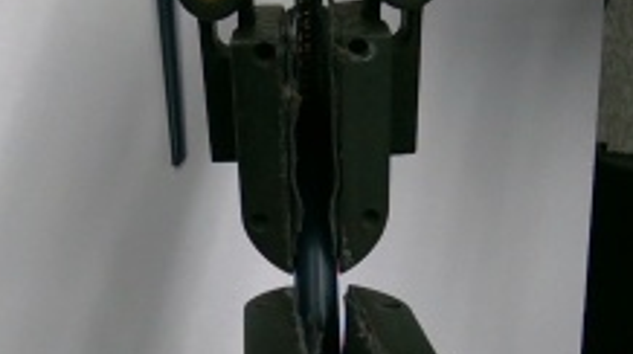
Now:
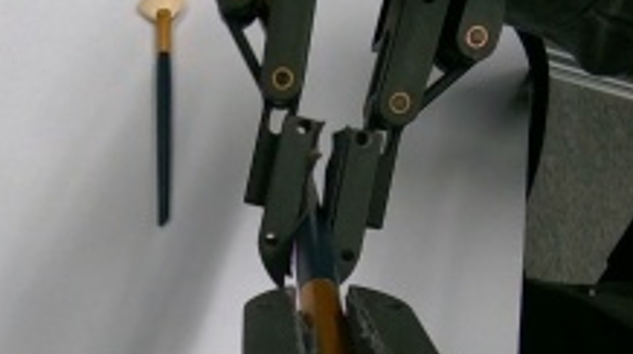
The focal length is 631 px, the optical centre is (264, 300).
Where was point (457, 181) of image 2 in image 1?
[512, 70]
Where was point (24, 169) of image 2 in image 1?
[23, 116]
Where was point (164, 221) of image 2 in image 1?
[179, 161]
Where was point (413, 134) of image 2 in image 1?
[458, 17]
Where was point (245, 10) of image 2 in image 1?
moved
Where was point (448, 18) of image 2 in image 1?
moved
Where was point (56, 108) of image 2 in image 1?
[48, 39]
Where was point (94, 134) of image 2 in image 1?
[92, 65]
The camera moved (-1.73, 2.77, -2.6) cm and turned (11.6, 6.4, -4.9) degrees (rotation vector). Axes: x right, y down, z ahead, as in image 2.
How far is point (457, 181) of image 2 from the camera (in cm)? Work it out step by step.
In image 1: (512, 70)
Lens distortion: small
Without the rotation = (512, 70) rotated by (-11.6, -6.4, 4.9) degrees = (436, 229)
Disparity in y = 229 - 181 = 48 px
Pixels from centre = 229 - 300 = -71 px
Depth = (focal length * move down - pixels from centre * move ahead) / disparity = (631 * 2.77 - (-71) * (-2.6)) / 48 = (1747.87 - 184.6) / 48 = 1563.27 / 48 = 32.6 cm
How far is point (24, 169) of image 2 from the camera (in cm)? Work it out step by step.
In image 1: (23, 116)
Lens distortion: small
Without the rotation = (23, 116) rotated by (-11.6, -6.4, 4.9) degrees = (-38, 220)
Disparity in x = -38 - 24 = -62 px
Pixels from centre = -38 - 264 = -302 px
Depth = (focal length * move right - pixels from centre * move ahead) / disparity = (631 * (-1.73) - (-302) * (-2.6)) / (-62) = (-1091.63 - 785.2) / (-62) = -1876.83 / (-62) = 30.3 cm
